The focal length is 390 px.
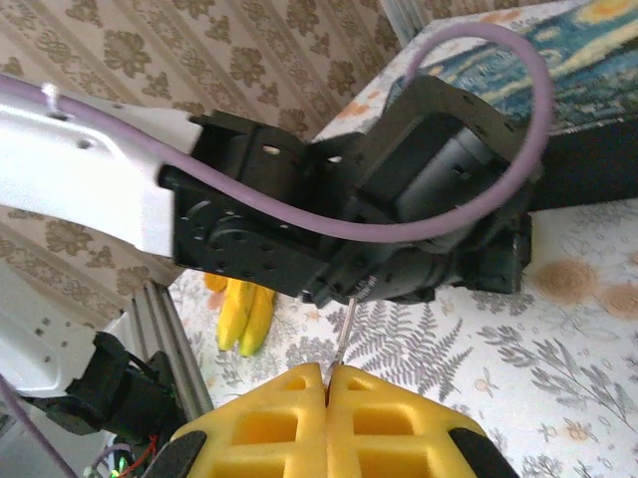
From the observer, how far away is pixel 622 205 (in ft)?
1.023

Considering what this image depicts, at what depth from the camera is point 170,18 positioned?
0.613 meters

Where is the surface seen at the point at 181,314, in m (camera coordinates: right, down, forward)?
(-0.214, 0.115, 0.593)

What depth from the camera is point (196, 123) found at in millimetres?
196

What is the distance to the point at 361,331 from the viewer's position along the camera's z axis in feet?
1.256

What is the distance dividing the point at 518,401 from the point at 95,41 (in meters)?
0.700

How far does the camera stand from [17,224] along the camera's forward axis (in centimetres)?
60.3

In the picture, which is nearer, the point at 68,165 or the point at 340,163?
the point at 68,165

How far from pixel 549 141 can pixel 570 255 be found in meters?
0.094

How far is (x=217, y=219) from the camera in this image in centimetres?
17.2

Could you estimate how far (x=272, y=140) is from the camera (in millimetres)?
203

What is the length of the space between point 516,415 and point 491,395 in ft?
0.068

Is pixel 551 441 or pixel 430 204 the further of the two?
pixel 551 441

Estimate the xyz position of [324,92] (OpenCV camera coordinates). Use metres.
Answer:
(0.005, -0.296, 0.783)

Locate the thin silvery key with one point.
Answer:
(343,334)

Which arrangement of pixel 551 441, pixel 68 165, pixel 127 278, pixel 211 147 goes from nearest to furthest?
pixel 68 165, pixel 211 147, pixel 551 441, pixel 127 278

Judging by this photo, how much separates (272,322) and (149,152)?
0.330 metres

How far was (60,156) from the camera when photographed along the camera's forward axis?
0.163 m
